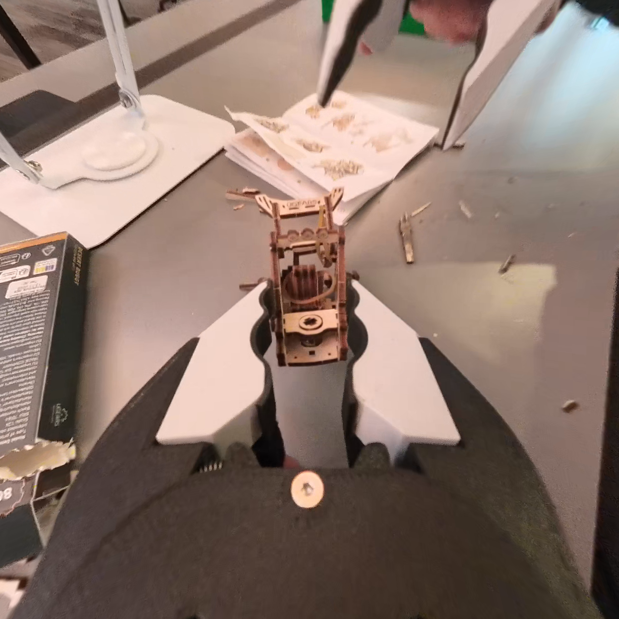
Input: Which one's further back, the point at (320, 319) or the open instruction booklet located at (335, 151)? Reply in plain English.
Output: For the point at (320, 319) versus the open instruction booklet located at (335, 151), the deeper object is the open instruction booklet located at (335, 151).
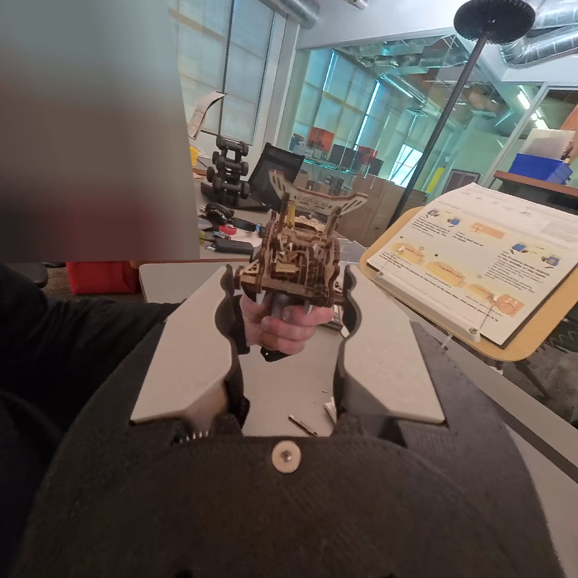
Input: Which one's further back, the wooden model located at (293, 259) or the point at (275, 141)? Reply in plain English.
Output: For the wooden model located at (293, 259) versus the point at (275, 141), the deeper object is the point at (275, 141).
